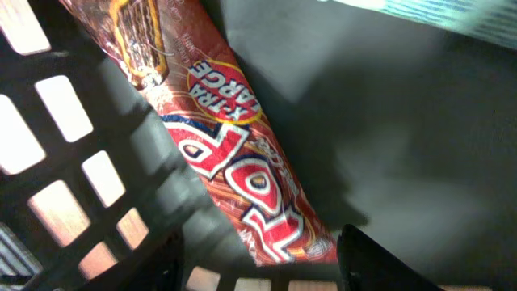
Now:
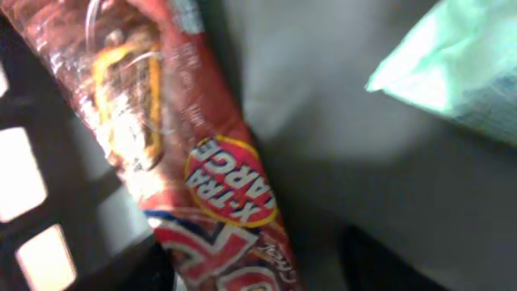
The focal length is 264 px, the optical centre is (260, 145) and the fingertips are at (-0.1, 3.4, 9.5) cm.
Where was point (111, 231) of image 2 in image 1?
[144, 155]
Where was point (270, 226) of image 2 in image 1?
[258, 123]
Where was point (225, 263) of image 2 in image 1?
[228, 154]
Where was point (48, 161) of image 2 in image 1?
[88, 101]
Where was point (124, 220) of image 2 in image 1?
[152, 146]
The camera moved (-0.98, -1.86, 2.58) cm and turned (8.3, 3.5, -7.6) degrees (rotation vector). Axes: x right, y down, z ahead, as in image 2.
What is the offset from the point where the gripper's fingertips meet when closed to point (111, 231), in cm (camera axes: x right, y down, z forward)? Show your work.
Same point in image 1: (144, 155)
Lens distortion: small
Corrected for the turn = (144, 155) rotated by (-8.3, -3.5, 7.6) degrees = (120, 177)
Disparity in y = 177 - 231 = -54 px
Pixels from centre = 177 - 145 = 32 px
Depth = (focal length * move down - pixels from centre * move ahead) / disparity = (264 * (-1.86) - 32 * 2.58) / (-54) = (-491.04 - 82.56) / (-54) = -573.6 / (-54) = 10.6 cm
Right of the camera = (x - centre x) * depth / focal length = (111 - 260) * 10.6 / 264 = -6.0 cm
Down from the camera = (y - centre y) * depth / focal length = (231 - 145) * 10.6 / 264 = 3.5 cm
From the fingertips = (right, down, depth) - fingertips = (-6.0, 3.5, 10.6) - (-0.1, 3.4, 9.5) = (-5.9, 0.1, 1.1) cm
Between the fingers? no
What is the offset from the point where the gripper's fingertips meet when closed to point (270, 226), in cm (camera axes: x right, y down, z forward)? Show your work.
Same point in image 1: (258, 123)
Lens distortion: small
Corrected for the turn = (258, 123) rotated by (-8.3, -3.5, 7.6) degrees = (242, 160)
Disparity in y = 160 - 226 = -66 px
Pixels from centre = 160 - 145 = 15 px
Depth = (focal length * move down - pixels from centre * move ahead) / disparity = (264 * (-1.86) - 15 * 2.58) / (-66) = (-491.04 - 38.7) / (-66) = -529.74 / (-66) = 8.0 cm
Right of the camera = (x - centre x) * depth / focal length = (270 - 260) * 8.0 / 264 = 0.3 cm
Down from the camera = (y - centre y) * depth / focal length = (226 - 145) * 8.0 / 264 = 2.5 cm
From the fingertips = (right, down, depth) - fingertips = (0.3, 2.5, 8.0) - (-0.1, 3.4, 9.5) = (0.4, -0.9, -1.5) cm
Between the fingers? maybe
